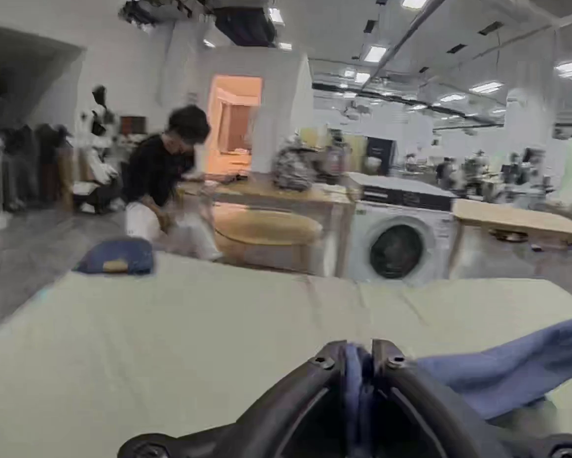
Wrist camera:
Seen from the camera, which is farther off, point (234, 295) or point (430, 237)? Answer in a sentence.
Answer:
Checking point (234, 295) against point (430, 237), the farther from the camera turns out to be point (430, 237).
What's the z-distance of point (153, 65) from the camera? Use metres. Answer in a sentence.
Answer:
The camera is separated from point (153, 65) by 5.14m.
At what distance from the camera does point (134, 281) appear? Use metres. Answer in a sentence.
Answer:
Point (134, 281) sits 0.80m from the camera.
how far away is point (162, 345) from the camera in this shot
Use metres. Answer in a sentence.
Answer:
The camera is separated from point (162, 345) by 0.57m.
State how much farther from the camera point (289, 57) is than point (517, 163). Use metres. Answer in a sentence.
Answer:
Measured from the camera, point (289, 57) sits behind point (517, 163) by 2.25m.
Give an estimate of the distance between point (517, 163) and point (162, 345). Use metres. Answer in a sentence.
Answer:
The Euclidean distance from point (517, 163) to point (162, 345) measures 5.09m.
